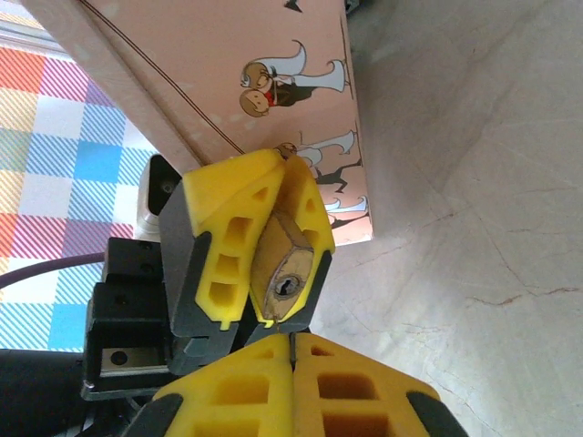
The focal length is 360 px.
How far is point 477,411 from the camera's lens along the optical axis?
166mm

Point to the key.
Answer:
(277, 325)

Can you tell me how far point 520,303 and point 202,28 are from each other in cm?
16.2

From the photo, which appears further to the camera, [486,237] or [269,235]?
[486,237]

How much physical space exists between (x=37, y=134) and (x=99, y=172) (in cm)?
14.2

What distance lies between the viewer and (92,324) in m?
0.135

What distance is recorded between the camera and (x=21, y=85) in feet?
2.463

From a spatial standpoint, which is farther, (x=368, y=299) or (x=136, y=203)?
(x=136, y=203)

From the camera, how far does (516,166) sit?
0.161 meters

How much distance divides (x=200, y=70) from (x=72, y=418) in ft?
0.565

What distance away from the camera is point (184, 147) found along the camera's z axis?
141mm

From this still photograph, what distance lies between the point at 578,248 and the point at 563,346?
1.48 inches

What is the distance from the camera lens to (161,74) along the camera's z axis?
0.114 meters

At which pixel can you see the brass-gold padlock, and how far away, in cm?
(282,266), 11.4 cm

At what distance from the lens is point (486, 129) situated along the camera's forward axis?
0.178 metres

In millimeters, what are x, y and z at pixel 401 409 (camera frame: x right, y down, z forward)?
(18, 31, 57)

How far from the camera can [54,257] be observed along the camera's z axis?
2.386 feet

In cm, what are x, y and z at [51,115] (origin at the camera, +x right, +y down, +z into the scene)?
(-50.7, -22.5, 76.2)

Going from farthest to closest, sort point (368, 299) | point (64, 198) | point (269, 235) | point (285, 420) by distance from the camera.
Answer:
1. point (64, 198)
2. point (368, 299)
3. point (269, 235)
4. point (285, 420)
